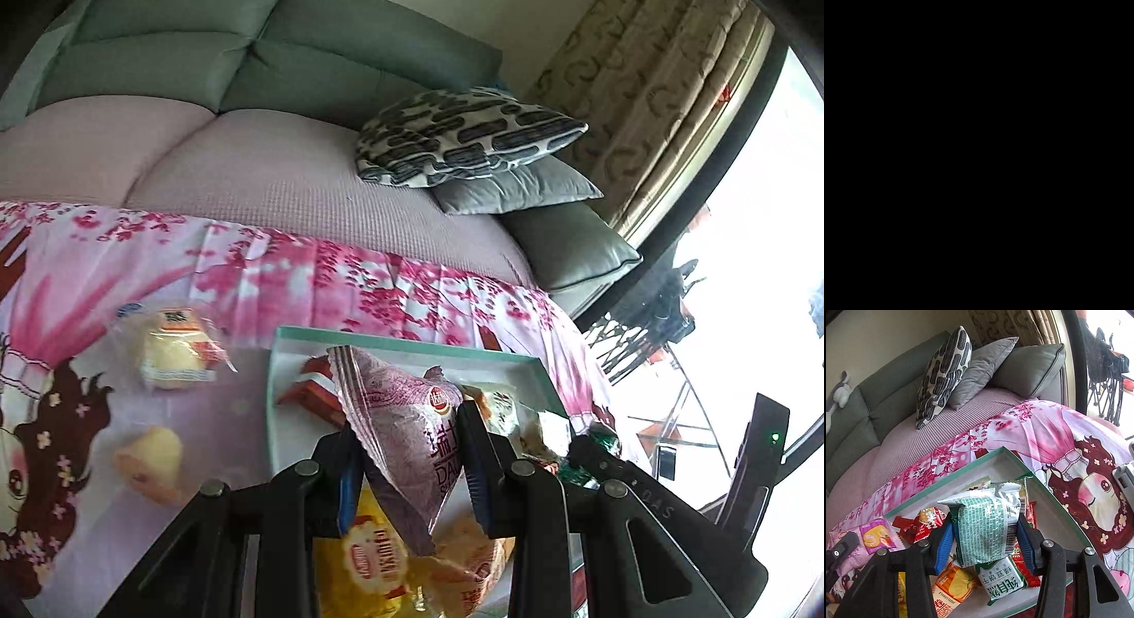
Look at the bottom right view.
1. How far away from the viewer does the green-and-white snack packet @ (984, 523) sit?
9.9 cm
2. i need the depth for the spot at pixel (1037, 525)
16.8 cm
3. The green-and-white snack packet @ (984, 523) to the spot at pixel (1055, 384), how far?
59.4 cm
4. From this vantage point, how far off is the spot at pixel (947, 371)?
41.5 cm
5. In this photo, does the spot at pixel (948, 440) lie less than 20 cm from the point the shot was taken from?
no
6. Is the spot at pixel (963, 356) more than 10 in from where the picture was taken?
yes
